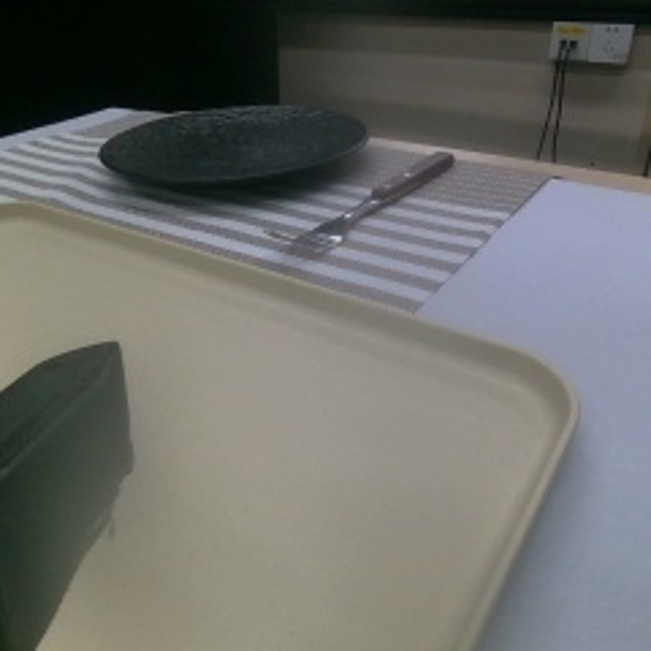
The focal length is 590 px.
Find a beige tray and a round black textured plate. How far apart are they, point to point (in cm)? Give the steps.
Beige tray: pixel (351, 435), depth ~ 20.3 cm
Round black textured plate: pixel (240, 145), depth ~ 49.6 cm
Gap in the image plane ~ 21.0 cm
Depth gap = 49.6 - 20.3 = 29.3 cm
Straight-line distance = sqrt(gap in the image plane**2 + depth gap**2) = sqrt(21.0**2 + 29.3**2) = 36.0 cm
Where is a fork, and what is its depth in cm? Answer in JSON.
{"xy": [324, 237], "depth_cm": 34.8}
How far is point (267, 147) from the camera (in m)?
0.48
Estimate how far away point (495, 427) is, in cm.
20.3
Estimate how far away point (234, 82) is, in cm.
131.4
